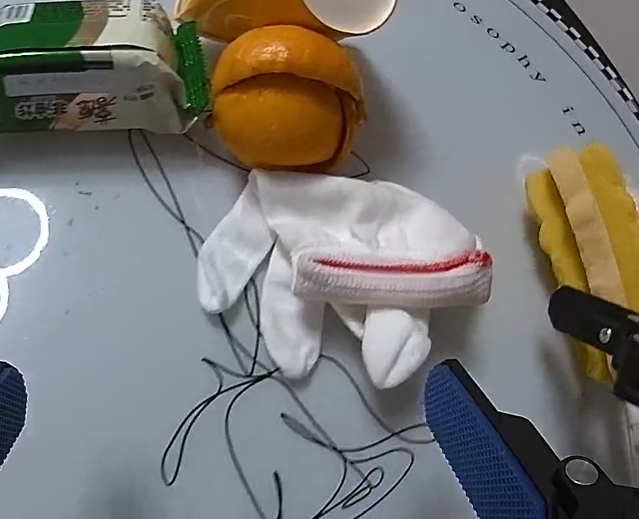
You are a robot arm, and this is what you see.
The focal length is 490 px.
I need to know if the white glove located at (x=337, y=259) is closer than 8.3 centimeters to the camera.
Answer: no
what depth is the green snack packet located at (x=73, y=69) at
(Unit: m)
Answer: roughly 0.149 meters
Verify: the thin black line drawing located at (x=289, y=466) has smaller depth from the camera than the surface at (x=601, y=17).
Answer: yes
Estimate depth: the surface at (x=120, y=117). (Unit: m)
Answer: roughly 0.172 meters
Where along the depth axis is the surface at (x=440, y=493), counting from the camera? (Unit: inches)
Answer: roughly 6.7 inches
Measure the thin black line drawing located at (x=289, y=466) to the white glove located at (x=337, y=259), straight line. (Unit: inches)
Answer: roughly 2.8 inches
